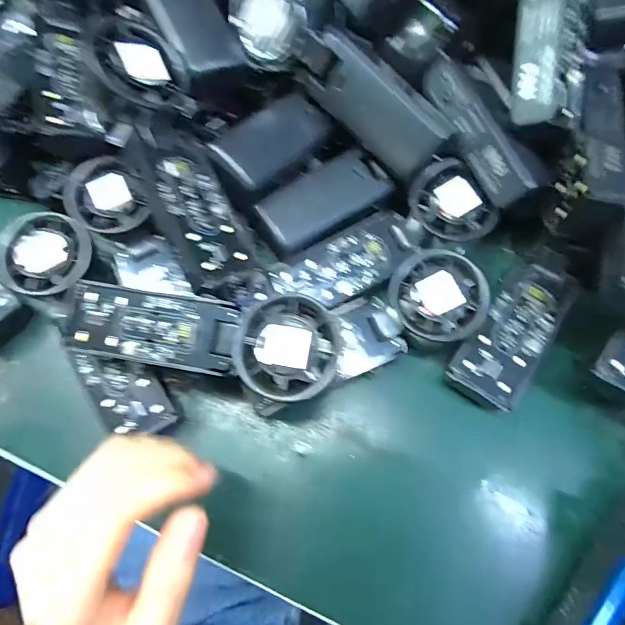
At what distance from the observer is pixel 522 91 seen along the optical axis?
0.252 m

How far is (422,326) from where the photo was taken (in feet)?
0.892

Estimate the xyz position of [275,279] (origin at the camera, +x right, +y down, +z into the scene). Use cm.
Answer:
(-2.7, -2.4, 30.8)

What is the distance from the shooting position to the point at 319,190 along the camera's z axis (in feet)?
0.977

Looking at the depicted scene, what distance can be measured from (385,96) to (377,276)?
11.8cm

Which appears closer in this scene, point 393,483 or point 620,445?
point 620,445

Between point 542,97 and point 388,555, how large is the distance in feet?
1.150

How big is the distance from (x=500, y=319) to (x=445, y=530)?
0.600 feet

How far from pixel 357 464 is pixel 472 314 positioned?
0.566ft

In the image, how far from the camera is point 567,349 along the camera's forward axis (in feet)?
1.047

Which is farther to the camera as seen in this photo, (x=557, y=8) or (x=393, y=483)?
(x=393, y=483)

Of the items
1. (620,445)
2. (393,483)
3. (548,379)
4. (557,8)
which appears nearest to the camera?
(557,8)

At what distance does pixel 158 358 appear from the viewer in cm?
25.3

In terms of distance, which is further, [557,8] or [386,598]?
[386,598]

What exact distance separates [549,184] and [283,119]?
0.645ft

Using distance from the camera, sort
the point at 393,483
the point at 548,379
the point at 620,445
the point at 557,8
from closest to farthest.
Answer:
the point at 557,8 → the point at 620,445 → the point at 548,379 → the point at 393,483

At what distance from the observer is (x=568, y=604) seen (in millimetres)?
259

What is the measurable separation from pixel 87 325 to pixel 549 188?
31.1cm

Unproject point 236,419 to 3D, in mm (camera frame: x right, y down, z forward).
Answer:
(-54, 76, 304)

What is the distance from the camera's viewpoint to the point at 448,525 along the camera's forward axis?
345 mm

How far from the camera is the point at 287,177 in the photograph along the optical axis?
11.61 inches

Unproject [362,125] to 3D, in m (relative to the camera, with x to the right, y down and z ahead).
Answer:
(0.034, -0.128, 0.293)

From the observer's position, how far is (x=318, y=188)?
0.298m
